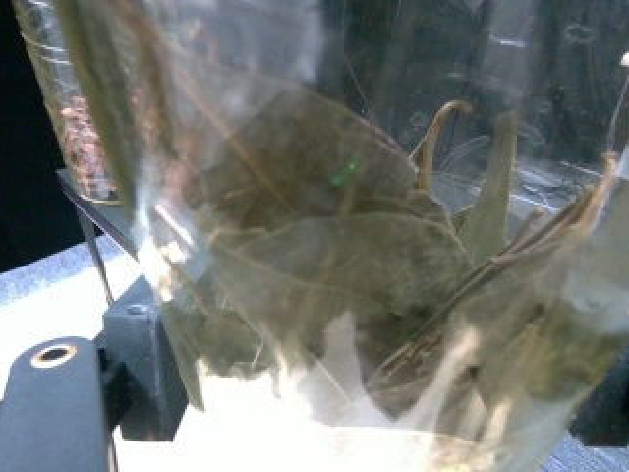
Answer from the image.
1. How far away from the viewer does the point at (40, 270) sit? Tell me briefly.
I'd estimate 126.8 cm.
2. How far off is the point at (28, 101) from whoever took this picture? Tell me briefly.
101.5 cm from the camera.
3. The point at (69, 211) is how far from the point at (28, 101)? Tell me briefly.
They're about 31.3 cm apart.
